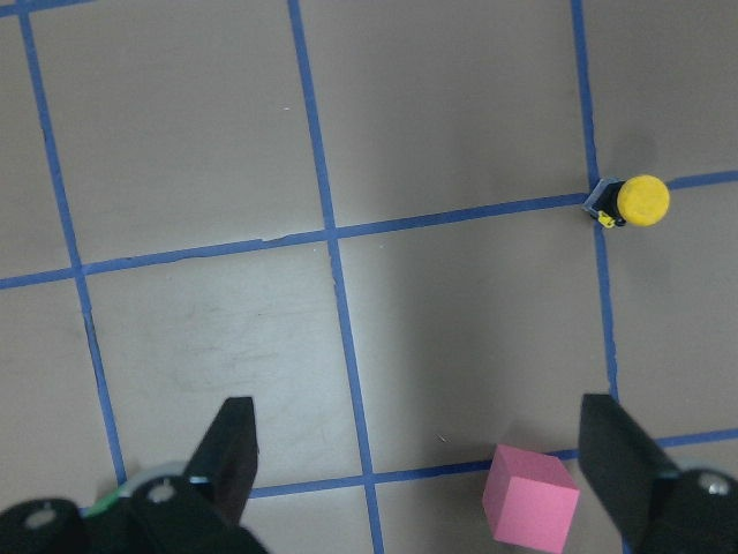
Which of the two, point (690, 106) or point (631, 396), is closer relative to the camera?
point (690, 106)

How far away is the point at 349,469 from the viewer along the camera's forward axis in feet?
1.700

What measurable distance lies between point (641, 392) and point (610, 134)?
0.238 meters

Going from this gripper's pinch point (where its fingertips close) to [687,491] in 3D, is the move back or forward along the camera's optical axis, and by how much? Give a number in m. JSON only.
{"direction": "back", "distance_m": 0.062}

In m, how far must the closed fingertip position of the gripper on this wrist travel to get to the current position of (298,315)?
0.351

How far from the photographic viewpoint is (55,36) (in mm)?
471

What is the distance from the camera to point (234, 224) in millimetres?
489

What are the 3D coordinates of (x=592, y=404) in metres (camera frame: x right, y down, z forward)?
(0.054, 0.033, 0.136)

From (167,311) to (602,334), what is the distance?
402 millimetres

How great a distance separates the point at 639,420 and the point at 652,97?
293 millimetres

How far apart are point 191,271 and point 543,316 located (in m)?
0.325

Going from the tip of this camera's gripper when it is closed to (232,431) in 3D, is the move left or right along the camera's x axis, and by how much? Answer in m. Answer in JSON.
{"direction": "left", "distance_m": 0.045}

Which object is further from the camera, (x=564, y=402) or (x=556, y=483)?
(x=564, y=402)

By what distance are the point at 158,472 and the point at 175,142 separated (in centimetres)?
31.2

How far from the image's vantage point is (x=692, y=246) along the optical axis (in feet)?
1.582

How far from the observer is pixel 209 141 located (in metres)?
0.480

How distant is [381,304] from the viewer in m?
0.496

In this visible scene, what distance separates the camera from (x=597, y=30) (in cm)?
45.9

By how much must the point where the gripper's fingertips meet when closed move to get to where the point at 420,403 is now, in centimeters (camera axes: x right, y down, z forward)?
(2.8, 8.2, 34.8)

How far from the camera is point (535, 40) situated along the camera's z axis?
1.514 feet

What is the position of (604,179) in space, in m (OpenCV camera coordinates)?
(0.199, -0.084, 0.474)

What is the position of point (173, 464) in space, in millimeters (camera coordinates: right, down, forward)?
(-198, 183, 522)

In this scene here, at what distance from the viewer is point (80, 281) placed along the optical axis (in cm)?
50.0

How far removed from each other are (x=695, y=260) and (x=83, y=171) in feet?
1.829

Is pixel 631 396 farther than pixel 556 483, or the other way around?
pixel 631 396
